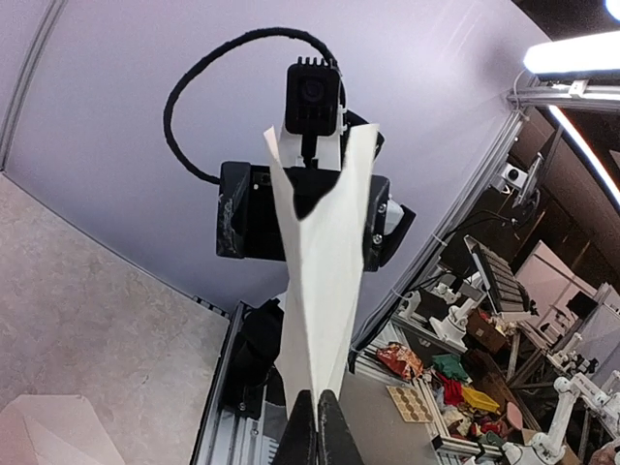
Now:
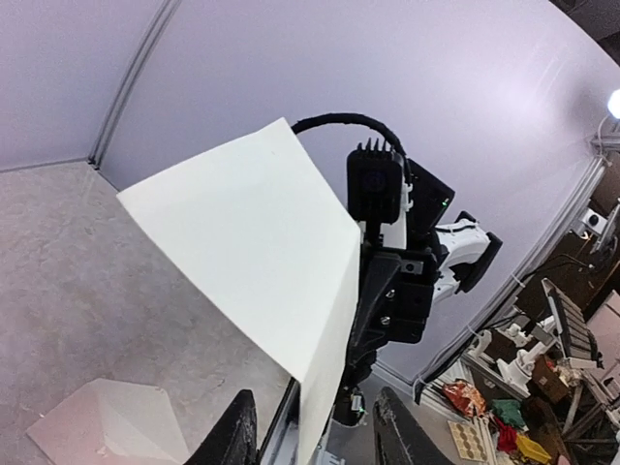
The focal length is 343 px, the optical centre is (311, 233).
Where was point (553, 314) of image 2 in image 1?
[479, 270]
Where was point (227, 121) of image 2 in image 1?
[125, 104]
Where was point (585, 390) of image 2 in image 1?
[523, 338]
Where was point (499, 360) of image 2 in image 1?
[431, 319]
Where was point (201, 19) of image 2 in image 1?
[96, 0]
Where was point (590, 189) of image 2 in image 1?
[508, 144]
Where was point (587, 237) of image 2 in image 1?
[509, 192]
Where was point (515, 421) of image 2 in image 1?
[458, 374]
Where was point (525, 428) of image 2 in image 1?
[469, 380]
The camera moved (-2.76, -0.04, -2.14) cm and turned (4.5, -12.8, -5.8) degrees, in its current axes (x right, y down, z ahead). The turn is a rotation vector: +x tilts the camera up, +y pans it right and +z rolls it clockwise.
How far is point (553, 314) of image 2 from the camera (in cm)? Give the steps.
Match in image 1: (479, 270)
Lens distortion: too large to triangulate
Depth by eye ≈ 54.2 cm
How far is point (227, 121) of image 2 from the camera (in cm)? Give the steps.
Match in image 1: (125, 104)
Lens distortion: too large to triangulate
Depth by eye ≈ 71.5 cm
